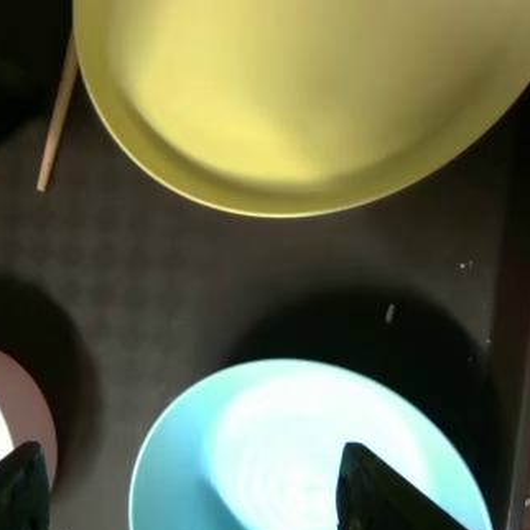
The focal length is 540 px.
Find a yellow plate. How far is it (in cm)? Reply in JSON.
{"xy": [287, 106], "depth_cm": 21.4}
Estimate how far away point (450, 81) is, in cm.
18.9
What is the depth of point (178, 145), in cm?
23.0
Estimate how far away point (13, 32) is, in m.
0.26
